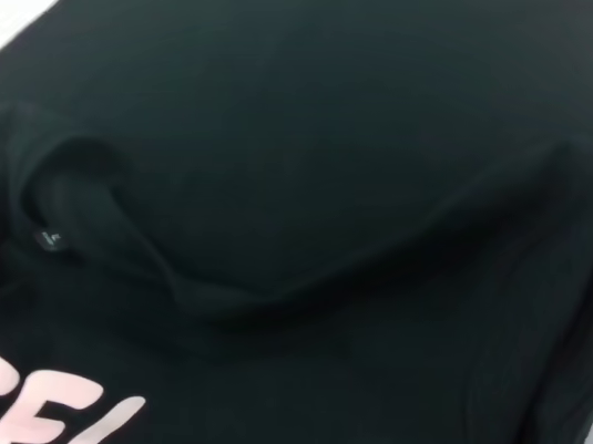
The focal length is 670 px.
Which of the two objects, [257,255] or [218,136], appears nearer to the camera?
[257,255]

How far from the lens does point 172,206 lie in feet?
1.204

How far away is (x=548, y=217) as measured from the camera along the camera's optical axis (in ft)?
0.954

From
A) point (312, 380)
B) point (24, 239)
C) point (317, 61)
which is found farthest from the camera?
point (317, 61)

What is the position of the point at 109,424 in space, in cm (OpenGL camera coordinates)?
(-7.7, -8.3, -27.6)

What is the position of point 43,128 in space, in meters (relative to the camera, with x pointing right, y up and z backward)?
(-0.170, 0.063, -0.452)

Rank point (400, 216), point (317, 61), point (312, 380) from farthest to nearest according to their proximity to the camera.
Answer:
point (317, 61)
point (400, 216)
point (312, 380)

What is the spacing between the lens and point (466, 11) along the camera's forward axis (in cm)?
43.1

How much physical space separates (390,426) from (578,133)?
17.2cm

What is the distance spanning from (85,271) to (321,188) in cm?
12.9

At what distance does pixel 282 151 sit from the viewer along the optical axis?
0.376m

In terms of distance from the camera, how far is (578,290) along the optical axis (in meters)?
0.259

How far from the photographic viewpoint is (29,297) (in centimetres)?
34.3

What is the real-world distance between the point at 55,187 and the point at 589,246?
294 mm

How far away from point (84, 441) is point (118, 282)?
83mm

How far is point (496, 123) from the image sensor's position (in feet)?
1.137

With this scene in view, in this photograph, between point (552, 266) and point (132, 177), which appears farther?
point (132, 177)

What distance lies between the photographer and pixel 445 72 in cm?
39.0

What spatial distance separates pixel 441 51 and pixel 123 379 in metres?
0.263

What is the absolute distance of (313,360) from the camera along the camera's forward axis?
10.69 inches

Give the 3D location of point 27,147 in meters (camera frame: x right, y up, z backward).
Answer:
(-0.180, 0.050, -0.447)

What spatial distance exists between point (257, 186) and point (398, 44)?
0.465ft
